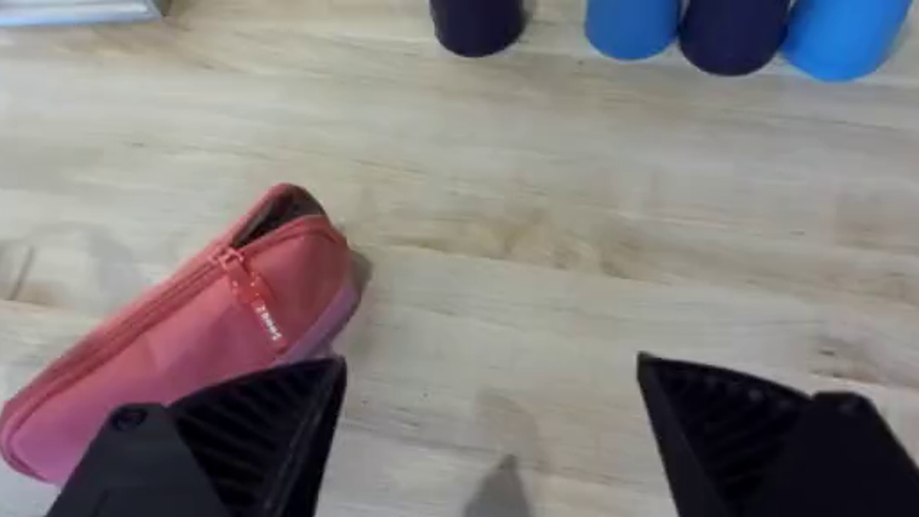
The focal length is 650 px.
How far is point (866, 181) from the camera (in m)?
0.448
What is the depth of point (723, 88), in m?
0.488
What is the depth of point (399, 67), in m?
0.529
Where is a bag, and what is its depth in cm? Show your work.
Position in the image: (172, 349)
Edges: (35, 479), (342, 235)
Apparent size = √((342 - 35)² + (479 - 235)²) = 392 px
True size ≈ 22.5 cm
Distance from the camera = focal length · true size / apparent size = 650 · 22.5 / 392 = 37.3 cm
